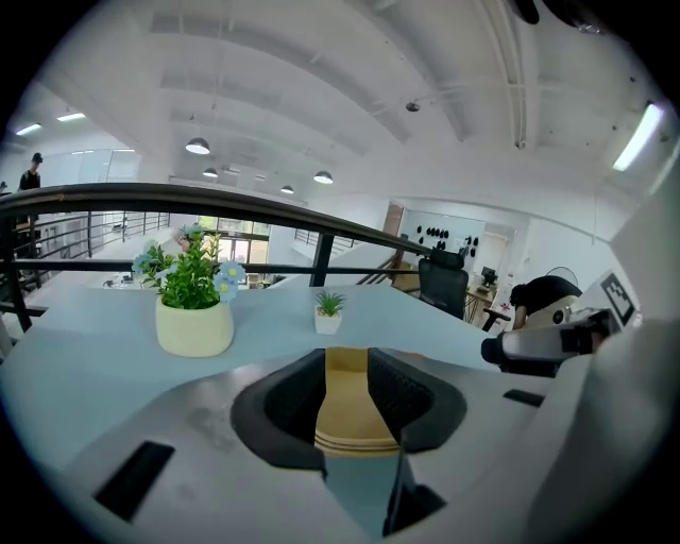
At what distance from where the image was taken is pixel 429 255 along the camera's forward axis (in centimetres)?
133.0

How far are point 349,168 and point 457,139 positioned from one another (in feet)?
10.458

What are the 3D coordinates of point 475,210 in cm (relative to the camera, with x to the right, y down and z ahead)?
(330.8, -150.9, 323.2)

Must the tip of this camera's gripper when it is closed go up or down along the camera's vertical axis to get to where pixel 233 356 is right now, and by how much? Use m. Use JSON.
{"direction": "down", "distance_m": 0.078}

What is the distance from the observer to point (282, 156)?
4.331 m

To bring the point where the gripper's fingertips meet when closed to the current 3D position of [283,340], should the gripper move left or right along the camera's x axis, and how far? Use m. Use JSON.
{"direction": "left", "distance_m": 0.119}

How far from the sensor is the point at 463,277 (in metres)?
1.258

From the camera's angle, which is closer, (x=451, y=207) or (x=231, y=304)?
(x=231, y=304)

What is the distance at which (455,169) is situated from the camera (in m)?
2.546

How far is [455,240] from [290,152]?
18.421 feet

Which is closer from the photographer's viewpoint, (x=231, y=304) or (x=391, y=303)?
(x=231, y=304)

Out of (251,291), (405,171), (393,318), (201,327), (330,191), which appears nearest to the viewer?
(201,327)

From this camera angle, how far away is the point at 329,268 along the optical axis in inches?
29.09

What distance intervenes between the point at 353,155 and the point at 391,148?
1195mm

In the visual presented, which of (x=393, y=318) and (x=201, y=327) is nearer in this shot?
(x=201, y=327)

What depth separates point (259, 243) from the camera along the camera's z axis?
590.8 cm

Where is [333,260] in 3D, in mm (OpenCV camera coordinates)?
(-163, -159, 2518)

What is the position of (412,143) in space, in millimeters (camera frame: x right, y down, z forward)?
(1669, -3067, 3106)

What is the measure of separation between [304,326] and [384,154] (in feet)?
15.782

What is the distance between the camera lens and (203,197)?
0.338 meters

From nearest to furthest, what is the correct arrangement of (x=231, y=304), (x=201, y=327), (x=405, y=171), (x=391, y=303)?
(x=201, y=327) → (x=231, y=304) → (x=391, y=303) → (x=405, y=171)

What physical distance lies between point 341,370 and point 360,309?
0.271m

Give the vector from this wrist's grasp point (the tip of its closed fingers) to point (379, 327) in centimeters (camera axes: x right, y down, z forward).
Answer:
(8.6, 9.4, 28.7)

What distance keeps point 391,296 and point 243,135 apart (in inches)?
212.67

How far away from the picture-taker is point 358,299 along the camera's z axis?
0.562m

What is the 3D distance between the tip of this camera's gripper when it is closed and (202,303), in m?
0.215

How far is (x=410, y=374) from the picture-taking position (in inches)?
2.46
